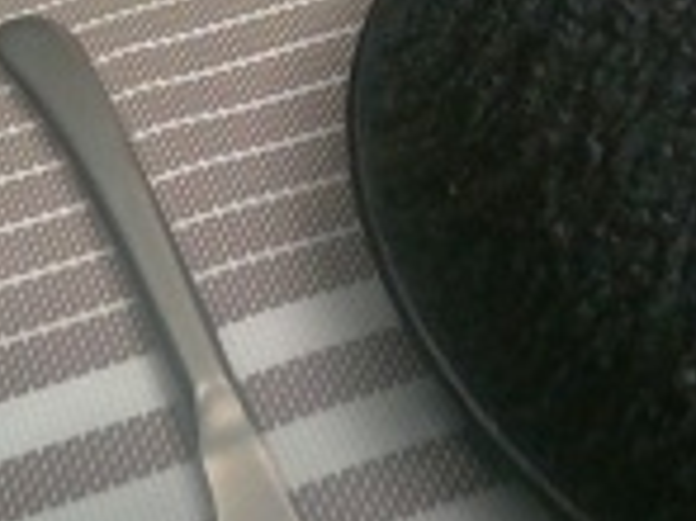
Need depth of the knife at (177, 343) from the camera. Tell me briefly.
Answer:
Seen from the camera, the knife at (177, 343) lies at a depth of 19.0 cm.
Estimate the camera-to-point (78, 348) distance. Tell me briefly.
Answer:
The estimated depth of point (78, 348) from the camera is 19.1 cm.
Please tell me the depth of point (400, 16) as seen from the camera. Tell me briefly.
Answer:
The distance from the camera to point (400, 16) is 21.8 cm.
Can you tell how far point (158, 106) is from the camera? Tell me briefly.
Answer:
The estimated depth of point (158, 106) from the camera is 22.7 cm.
